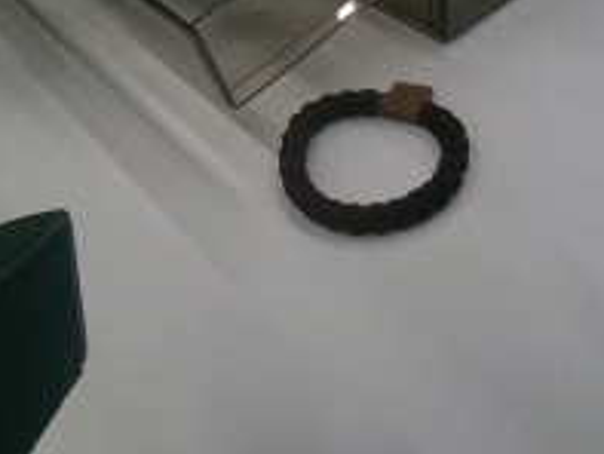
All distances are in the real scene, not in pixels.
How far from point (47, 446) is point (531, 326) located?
12.3cm

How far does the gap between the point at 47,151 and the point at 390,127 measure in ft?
0.392

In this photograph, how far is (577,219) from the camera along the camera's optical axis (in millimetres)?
184

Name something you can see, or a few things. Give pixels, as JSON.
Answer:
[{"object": "dark braided ring", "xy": [372, 161]}]

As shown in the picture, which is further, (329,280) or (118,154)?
(118,154)

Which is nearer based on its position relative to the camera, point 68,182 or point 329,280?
point 329,280

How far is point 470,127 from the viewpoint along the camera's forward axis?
0.693 feet

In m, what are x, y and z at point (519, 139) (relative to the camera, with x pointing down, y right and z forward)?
(-0.028, 0.069, 0.205)

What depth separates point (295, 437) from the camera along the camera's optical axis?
0.160 meters

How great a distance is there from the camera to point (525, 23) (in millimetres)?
239

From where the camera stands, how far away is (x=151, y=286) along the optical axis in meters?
0.194

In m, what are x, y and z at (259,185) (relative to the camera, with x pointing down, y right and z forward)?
(-0.013, -0.013, 0.211)

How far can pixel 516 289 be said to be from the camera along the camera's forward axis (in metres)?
0.173

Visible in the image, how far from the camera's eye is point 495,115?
21.3 centimetres

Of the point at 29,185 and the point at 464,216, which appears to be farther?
the point at 29,185

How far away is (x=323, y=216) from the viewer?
191 millimetres

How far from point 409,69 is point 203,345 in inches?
4.75

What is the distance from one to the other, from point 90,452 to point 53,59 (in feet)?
0.545
